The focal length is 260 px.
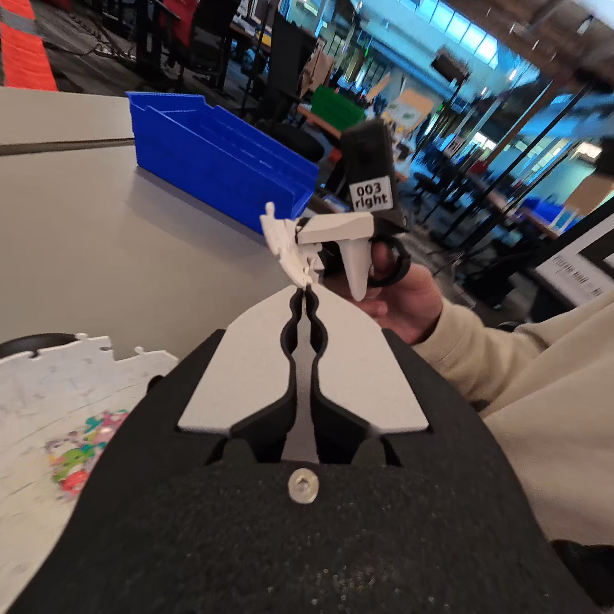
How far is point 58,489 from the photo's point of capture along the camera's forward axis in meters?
0.161

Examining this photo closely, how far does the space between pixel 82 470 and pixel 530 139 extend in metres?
7.087

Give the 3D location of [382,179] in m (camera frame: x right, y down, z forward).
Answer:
(0.071, -0.118, 0.240)

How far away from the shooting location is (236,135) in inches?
21.90

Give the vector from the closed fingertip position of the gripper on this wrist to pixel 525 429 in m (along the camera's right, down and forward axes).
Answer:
(0.223, 0.135, 0.119)

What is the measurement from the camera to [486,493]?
51 millimetres

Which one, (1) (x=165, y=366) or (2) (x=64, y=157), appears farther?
(2) (x=64, y=157)

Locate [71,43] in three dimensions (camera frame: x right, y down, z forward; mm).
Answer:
(-2208, -2469, 2412)

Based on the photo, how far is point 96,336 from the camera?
0.784ft

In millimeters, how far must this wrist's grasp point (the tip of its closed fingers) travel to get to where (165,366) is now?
139

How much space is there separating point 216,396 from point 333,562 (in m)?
0.045

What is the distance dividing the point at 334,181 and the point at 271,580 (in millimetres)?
1842

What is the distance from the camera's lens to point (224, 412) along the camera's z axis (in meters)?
0.067

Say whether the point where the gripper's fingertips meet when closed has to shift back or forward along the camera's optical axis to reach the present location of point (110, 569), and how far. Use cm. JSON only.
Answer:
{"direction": "back", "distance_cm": 10.4}

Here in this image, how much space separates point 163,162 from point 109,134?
14.8 cm

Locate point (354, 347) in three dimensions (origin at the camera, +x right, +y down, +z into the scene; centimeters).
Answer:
(1.6, 1.4, 8.6)

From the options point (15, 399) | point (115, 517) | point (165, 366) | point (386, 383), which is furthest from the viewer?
point (165, 366)

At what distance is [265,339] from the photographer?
90 millimetres

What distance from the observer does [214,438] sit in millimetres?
61

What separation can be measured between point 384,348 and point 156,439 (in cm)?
6.9

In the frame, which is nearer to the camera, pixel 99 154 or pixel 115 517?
pixel 115 517

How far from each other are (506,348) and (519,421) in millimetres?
88

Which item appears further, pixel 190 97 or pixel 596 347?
pixel 190 97

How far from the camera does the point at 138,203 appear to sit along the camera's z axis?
1.260 ft

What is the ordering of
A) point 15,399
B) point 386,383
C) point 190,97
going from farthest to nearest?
point 190,97 > point 15,399 > point 386,383

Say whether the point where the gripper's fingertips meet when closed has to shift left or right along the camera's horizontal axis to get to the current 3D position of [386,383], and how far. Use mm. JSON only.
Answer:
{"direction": "right", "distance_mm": 24}

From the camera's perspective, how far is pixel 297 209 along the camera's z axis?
49.8 centimetres
